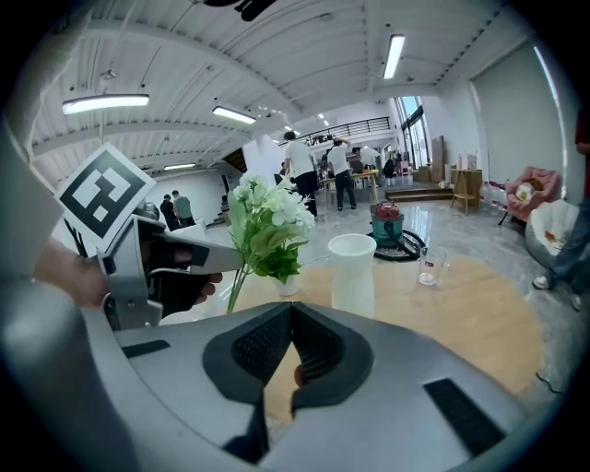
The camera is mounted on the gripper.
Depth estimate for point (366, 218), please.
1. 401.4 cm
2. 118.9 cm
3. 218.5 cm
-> 3.
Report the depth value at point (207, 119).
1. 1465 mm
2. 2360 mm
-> 2.
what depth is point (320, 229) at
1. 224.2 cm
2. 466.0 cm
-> 1.
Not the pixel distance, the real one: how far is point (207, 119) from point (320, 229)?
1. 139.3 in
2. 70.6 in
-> 1.
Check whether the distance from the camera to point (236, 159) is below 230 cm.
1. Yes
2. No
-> 2.
